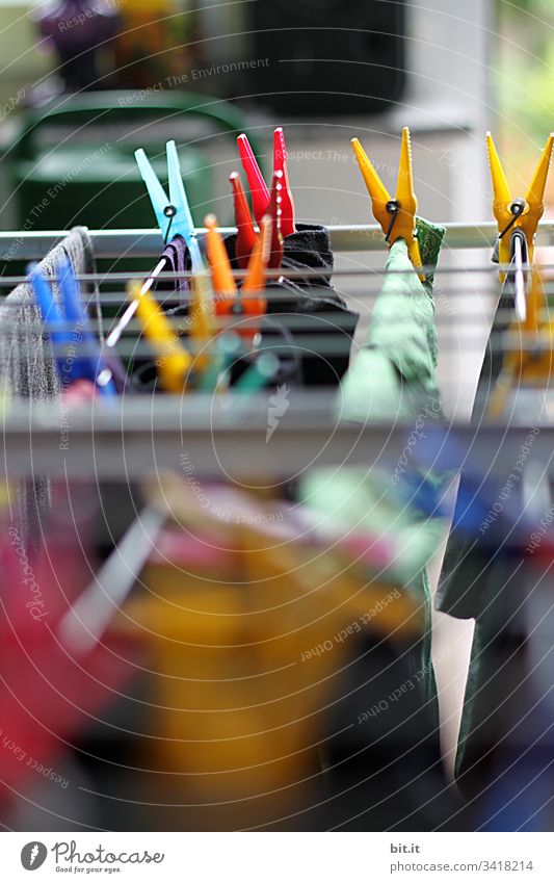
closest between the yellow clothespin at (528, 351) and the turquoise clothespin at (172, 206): the yellow clothespin
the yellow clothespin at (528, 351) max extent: 2.7 inches
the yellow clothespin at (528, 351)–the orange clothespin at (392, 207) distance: 5.3 inches
